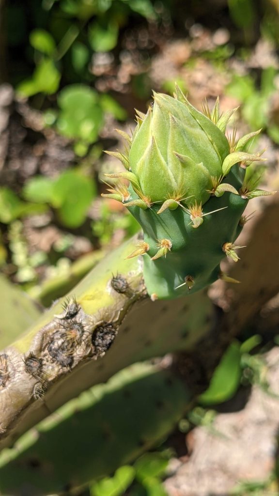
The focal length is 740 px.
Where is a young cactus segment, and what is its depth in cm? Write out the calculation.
Position in the image: (199, 179)
Opposite edges: (178, 88), (184, 292)
Size in the image = sqrt((184 - 178)^2 + (292 - 88)^2) = 204 px
Real size: about 6.0 cm
Depth = focal length * real size / size in the image = 740 * 6.0 / 204 = 21.8 cm
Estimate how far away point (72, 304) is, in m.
0.26
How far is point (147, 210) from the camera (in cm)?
22.1
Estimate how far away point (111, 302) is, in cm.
26.2
